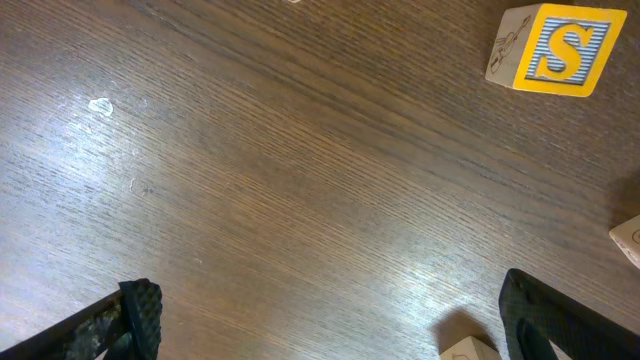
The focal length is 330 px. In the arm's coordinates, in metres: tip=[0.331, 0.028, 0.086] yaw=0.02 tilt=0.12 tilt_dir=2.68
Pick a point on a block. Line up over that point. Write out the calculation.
Block: pixel (556, 39)
Spot straight below the gripper: (337, 175)
Gap right in the image ≈ 0.080 m
Gap up in the image ≈ 0.070 m
Image right, in the arm's axes = (cos(yaw), sin(yaw)) = (cos(0.02), sin(0.02)) = (1.000, 0.020)
Image up, in the arm's axes = (-sin(yaw), cos(yaw)) = (-0.020, 1.000)
Move = gap right * image right + gap up * image up = 0.080 * (1.000, 0.020) + 0.070 * (-0.020, 1.000) = (0.079, 0.072) m
Target = tip + move = (0.331, 0.028) + (0.079, 0.072) = (0.410, 0.100) m
Length of the move = sqrt(0.079^2 + 0.072^2) = 0.107 m
Lined up before the move (within 0.02 m)? 0.107 >= 0.02, so no
